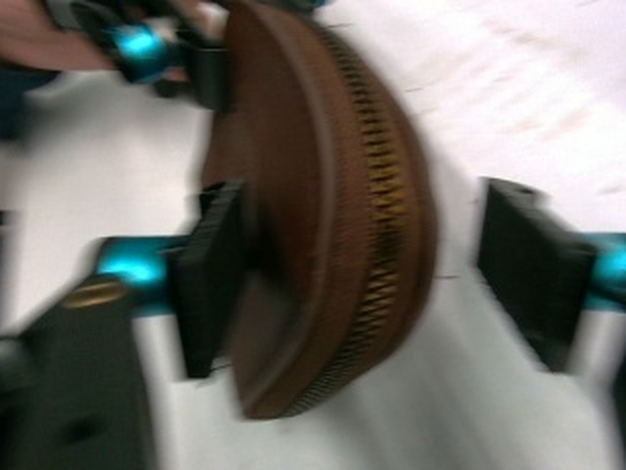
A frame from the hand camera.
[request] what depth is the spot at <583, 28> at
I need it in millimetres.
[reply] 156
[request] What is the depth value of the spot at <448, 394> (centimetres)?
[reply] 10.9
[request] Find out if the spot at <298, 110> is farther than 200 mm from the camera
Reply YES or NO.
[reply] NO
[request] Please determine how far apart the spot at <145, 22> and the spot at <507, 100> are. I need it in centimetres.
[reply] 12.5
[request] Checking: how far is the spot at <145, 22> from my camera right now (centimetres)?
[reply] 13.0
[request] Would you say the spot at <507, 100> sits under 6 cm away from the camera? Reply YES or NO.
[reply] NO
